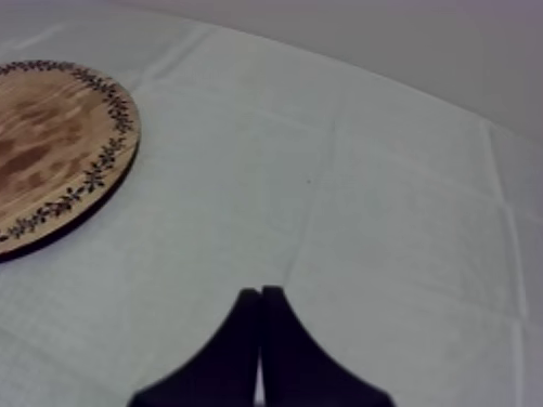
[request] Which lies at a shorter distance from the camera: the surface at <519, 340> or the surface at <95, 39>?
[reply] the surface at <519, 340>
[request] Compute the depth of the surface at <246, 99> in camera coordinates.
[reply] about 48 cm
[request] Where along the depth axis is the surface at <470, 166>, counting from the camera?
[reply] about 49 cm
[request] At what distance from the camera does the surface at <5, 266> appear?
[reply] about 26 cm
